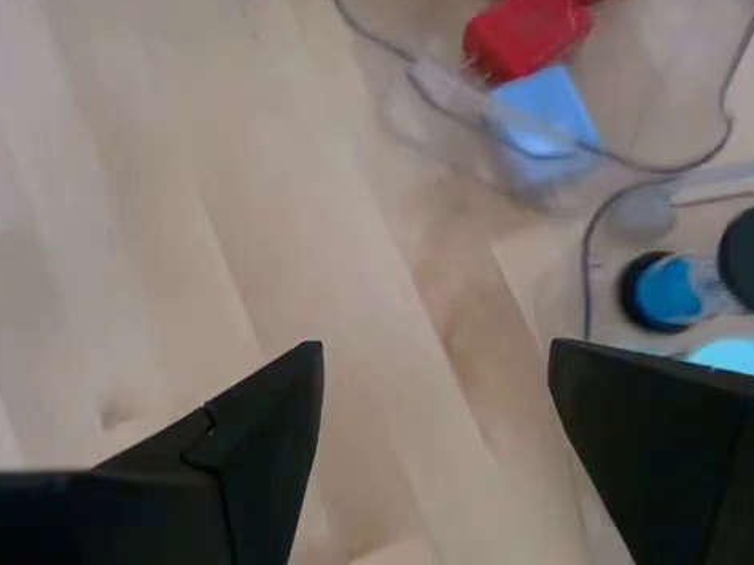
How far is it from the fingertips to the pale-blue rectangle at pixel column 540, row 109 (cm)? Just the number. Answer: 20.8
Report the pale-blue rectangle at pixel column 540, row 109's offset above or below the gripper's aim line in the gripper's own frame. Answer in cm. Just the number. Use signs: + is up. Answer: 4.3
